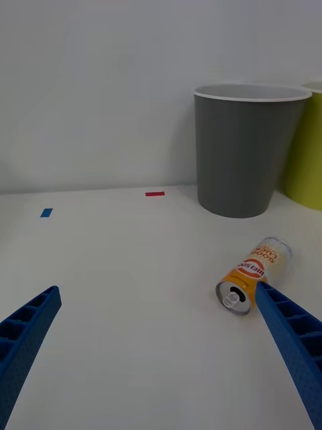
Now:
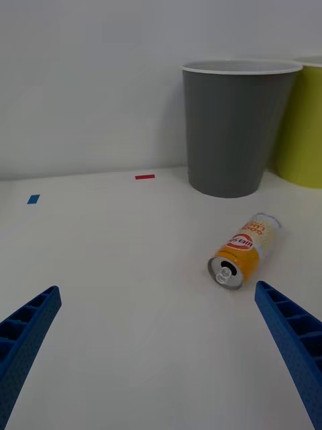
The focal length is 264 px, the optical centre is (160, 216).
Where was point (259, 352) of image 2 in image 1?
[267, 382]
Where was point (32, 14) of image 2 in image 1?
[53, 41]
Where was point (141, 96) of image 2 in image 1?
[154, 117]
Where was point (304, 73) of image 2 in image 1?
[314, 99]
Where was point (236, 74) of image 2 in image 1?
[247, 101]
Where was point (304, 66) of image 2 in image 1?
[313, 93]
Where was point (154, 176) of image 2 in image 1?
[164, 193]
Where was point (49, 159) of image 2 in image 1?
[62, 175]
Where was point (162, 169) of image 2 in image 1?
[172, 187]
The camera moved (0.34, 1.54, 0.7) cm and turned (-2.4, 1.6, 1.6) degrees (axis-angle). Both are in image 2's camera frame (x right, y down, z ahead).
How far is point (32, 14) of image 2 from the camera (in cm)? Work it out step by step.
Match in image 1: (53, 41)
Lens distortion: small
Without the rotation = (53, 41) rotated by (2.4, -1.6, -1.6) degrees = (36, 26)
Parallax in y = 26 - 14 = 12 px
Pixels from centre = 26 - 216 = -190 px
Depth = (focal length * move down - pixels from centre * move ahead) / parallax = (264 * 1.54 - (-190) * 0.7) / 12 = (406.56 - (-133)) / 12 = 539.56 / 12 = 45.0 cm
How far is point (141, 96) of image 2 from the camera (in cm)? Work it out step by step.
Match in image 1: (154, 117)
Lens distortion: small
Without the rotation = (154, 117) rotated by (2.4, -1.6, -1.6) degrees = (143, 104)
Parallax in y = 104 - 96 = 8 px, too small to triangulate
Depth by eye: about 55.8 cm
